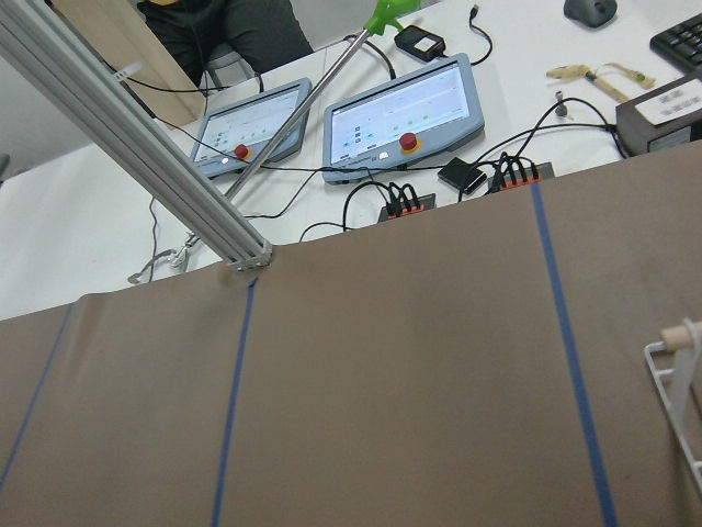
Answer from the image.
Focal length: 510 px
Along the camera's viewing axis, the spot at [417, 461] is 19.4 in out.
The spot at [619, 125] appears at a camera distance of 27.0 in.
The actual distance between the spot at [54, 362] and the spot at [299, 51] is close to 40.5 in.
Measured from the camera, the spot at [358, 233] is 27.3 in away.
Measured from the camera, the spot at [151, 379] is 28.0 in away.
When the spot at [299, 51] and the spot at [54, 362] are compared by camera distance, the farther is the spot at [299, 51].
